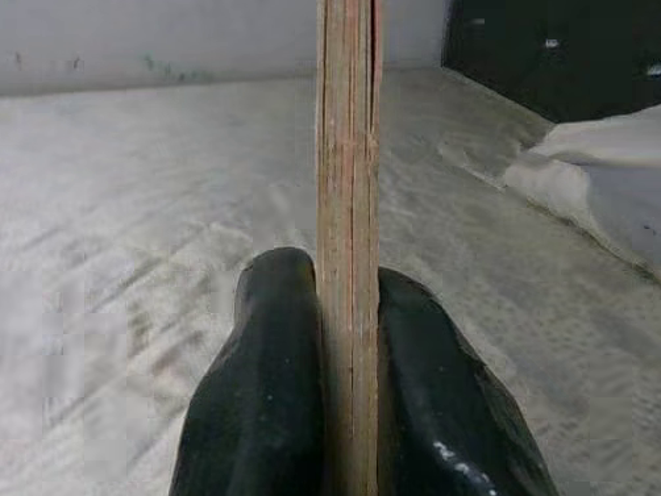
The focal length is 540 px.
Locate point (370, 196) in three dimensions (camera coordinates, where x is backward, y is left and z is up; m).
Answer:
(-0.081, -0.006, 0.008)

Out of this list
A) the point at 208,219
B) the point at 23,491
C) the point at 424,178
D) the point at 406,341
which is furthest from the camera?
the point at 424,178

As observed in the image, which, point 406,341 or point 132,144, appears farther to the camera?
point 132,144

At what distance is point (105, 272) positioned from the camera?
2.270ft

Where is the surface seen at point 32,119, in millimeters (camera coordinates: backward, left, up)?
(-1107, 639, 277)

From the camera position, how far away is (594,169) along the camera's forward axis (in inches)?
32.30

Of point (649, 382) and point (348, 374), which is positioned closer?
point (348, 374)

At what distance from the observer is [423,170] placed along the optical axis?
102.2cm

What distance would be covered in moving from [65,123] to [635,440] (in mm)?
1122

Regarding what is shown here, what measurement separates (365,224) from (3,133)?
119.0 cm

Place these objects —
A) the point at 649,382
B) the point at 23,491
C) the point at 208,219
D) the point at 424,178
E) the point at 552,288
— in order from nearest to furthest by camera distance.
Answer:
the point at 23,491 < the point at 649,382 < the point at 552,288 < the point at 208,219 < the point at 424,178

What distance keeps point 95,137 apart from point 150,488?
31.66 inches

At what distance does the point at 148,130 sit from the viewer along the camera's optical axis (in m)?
1.091

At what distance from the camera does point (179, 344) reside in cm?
59.5

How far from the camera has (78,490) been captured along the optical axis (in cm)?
44.2

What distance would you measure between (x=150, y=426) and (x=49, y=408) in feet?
0.347

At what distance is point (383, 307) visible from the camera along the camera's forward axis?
0.077 m

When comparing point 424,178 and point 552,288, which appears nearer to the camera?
point 552,288

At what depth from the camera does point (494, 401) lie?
6.4 centimetres

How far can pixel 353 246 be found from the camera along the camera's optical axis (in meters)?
0.079

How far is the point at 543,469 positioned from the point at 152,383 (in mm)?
539

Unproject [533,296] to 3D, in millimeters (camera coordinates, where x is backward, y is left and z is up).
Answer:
(-717, -268, -64)

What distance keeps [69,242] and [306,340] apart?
76.8 cm
